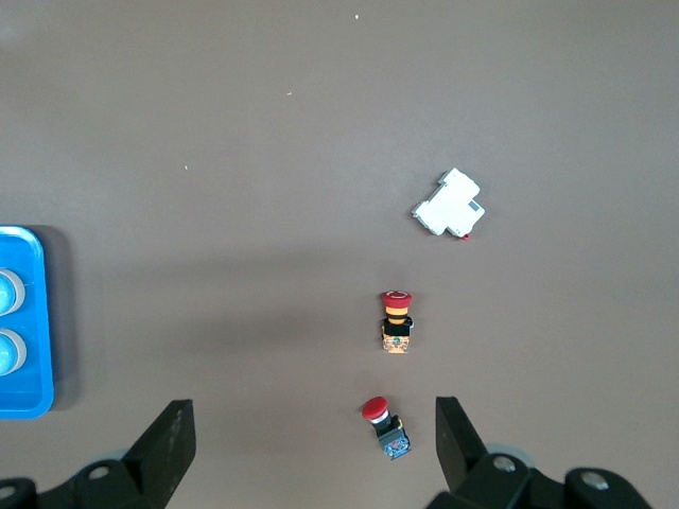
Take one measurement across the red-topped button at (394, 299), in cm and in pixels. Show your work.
Real span: about 3.5 cm
Edge pixels: (383, 299), (411, 299)
Span in pixels = 411 - 383 = 28 px
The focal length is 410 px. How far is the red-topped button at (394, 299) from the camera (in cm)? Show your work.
Depth = focal length * real span / span in pixels = 410 * 3.5 / 28 = 51.2 cm
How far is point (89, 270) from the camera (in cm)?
56.3
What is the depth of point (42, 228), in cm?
55.7
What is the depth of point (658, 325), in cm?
55.4
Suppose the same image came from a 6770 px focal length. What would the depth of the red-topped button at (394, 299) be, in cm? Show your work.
Depth = focal length * real span / span in pixels = 6770 * 3.5 / 28 = 846.2 cm
